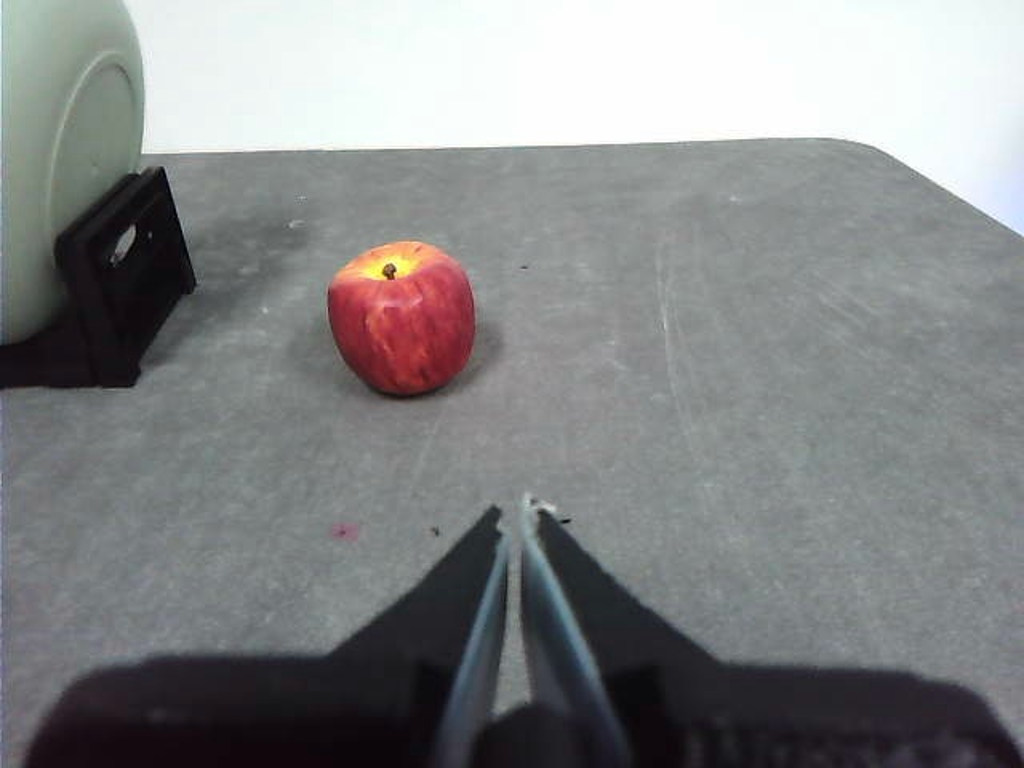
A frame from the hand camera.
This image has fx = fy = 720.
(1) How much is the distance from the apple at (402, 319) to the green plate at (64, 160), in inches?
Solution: around 7 in
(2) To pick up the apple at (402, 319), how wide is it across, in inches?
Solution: around 3 in
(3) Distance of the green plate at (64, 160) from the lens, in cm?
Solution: around 33 cm
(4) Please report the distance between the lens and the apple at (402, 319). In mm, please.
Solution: around 334 mm
